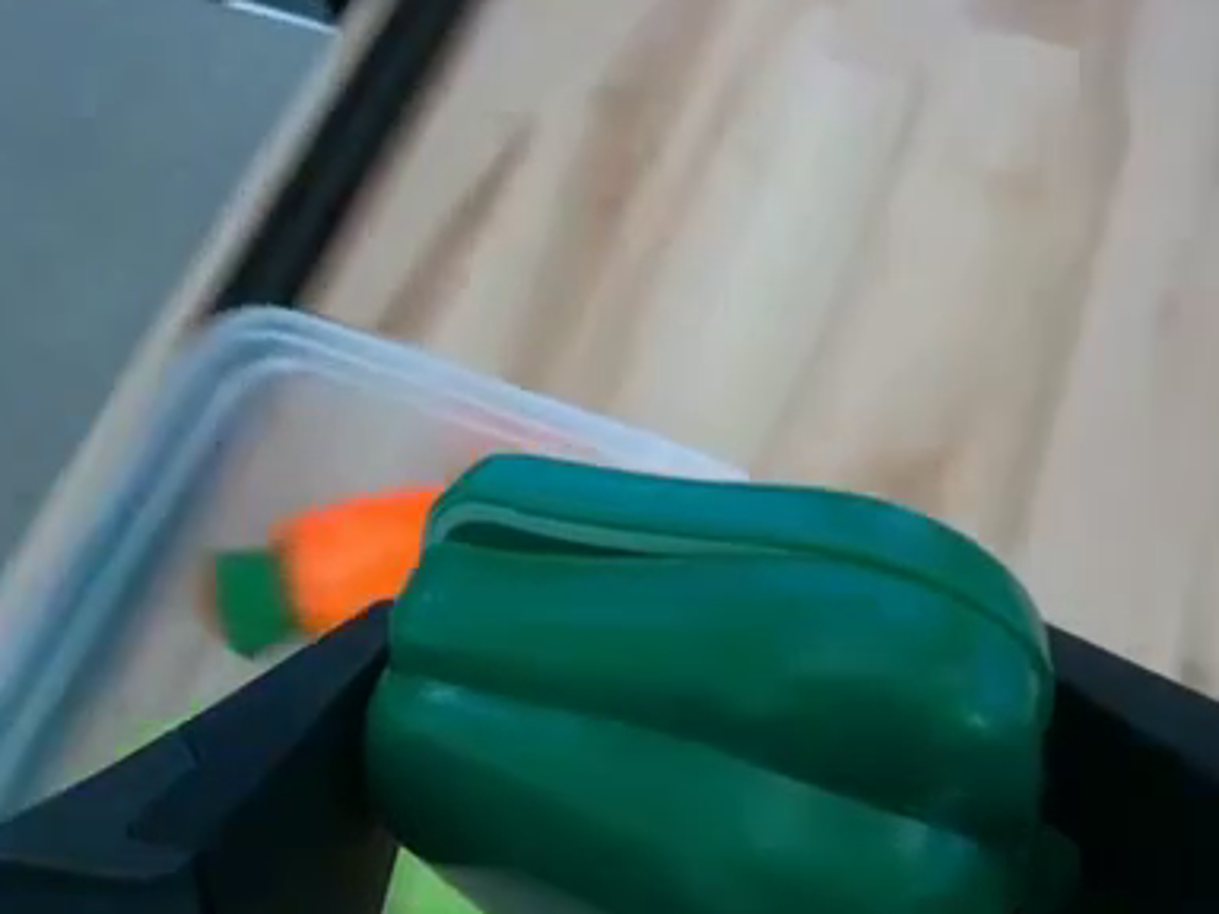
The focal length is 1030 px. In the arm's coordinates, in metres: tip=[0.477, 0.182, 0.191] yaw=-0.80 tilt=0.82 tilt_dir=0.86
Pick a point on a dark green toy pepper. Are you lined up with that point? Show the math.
Dark green toy pepper: at (699, 725)
Where the gripper would land if lowered straight down: (676, 643)
Gap right in the image ≈ 0.002 m
Gap up in the image ≈ -0.016 m
Image right, in the arm's axes = (cos(yaw), sin(yaw)) = (cos(-0.80), sin(-0.80)) = (0.697, -0.717)
Image up, in the arm's axes = (-sin(yaw), cos(yaw)) = (0.717, 0.697)
Move = gap right * image right + gap up * image up = 0.002 * (0.697, -0.717) + (-0.016) * (0.717, 0.697) = (-0.010, -0.013) m
New position = tip + move = (0.477, 0.182) + (-0.010, -0.013) = (0.467, 0.169) m
Length of the move = sqrt((-0.010)^2 + (-0.013)^2) = 0.016 m
Lined up (within 0.02 m)? 0.016 < 0.02, so yes
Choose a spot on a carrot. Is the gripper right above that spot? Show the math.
Carrot: at (350, 550)
Where the gripper would land if lowered straight down: (676, 643)
Gap right in the image ≈ -0.087 m
Gap up in the image ≈ 0.072 m
Image right, in the arm's axes = (cos(yaw), sin(yaw)) = (cos(-0.80), sin(-0.80)) = (0.697, -0.717)
Image up, in the arm's axes = (-sin(yaw), cos(yaw)) = (0.717, 0.697)
Move = gap right * image right + gap up * image up = -0.087 * (0.697, -0.717) + 0.072 * (0.717, 0.697) = (-0.009, 0.113) m
New position = tip + move = (0.477, 0.182) + (-0.009, 0.113) = (0.468, 0.295) m
Length of the move = sqrt((-0.009)^2 + 0.113^2) = 0.113 m
Lined up (within 0.02 m)? 0.113 >= 0.02, so no
